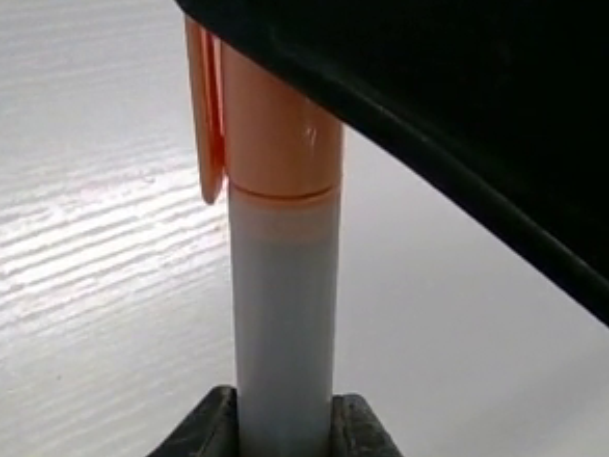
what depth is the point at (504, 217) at 7.9 centimeters
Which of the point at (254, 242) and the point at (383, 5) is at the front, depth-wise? the point at (383, 5)
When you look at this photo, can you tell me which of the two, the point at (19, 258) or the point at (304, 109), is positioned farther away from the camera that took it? the point at (19, 258)
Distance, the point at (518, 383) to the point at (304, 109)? 24.4 centimeters
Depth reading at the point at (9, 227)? 25.0 centimeters
